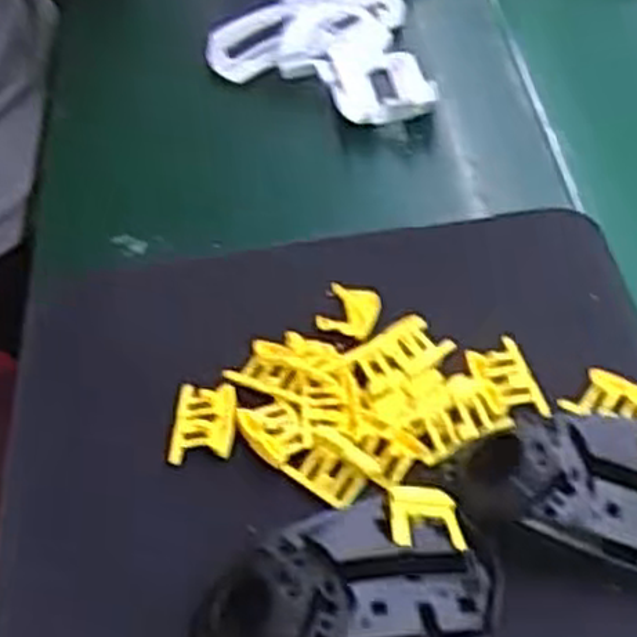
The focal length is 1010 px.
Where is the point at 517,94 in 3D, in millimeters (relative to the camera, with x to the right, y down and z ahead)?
(127, -143, 642)

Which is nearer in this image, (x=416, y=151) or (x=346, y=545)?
(x=346, y=545)

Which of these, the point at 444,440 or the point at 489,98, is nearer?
the point at 444,440

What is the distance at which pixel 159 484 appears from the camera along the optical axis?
45.4 cm

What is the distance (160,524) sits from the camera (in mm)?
436

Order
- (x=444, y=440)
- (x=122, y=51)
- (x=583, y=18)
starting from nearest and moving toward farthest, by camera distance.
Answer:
(x=444, y=440) < (x=122, y=51) < (x=583, y=18)

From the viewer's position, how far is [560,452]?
15.93 inches

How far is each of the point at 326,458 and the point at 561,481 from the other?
104 mm

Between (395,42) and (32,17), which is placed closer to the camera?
(395,42)

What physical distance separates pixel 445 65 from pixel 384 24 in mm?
61

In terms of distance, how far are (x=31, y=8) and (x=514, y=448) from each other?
2.015 ft

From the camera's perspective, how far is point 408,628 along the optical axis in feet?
1.213

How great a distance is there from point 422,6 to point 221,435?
0.384 meters

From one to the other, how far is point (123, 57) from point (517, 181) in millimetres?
328

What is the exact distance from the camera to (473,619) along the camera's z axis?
0.382 meters

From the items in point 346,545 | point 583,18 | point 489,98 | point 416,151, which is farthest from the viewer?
point 583,18

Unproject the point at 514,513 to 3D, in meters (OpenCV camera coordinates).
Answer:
(0.079, 0.078, 0.403)

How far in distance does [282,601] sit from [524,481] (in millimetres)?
106

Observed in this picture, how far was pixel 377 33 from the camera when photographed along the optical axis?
66.7cm

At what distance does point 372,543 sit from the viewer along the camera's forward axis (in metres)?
0.392

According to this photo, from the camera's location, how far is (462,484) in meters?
0.412

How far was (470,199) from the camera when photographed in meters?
0.566

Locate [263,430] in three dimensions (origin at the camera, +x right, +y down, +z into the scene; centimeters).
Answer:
(-2.5, 5.1, 45.9)
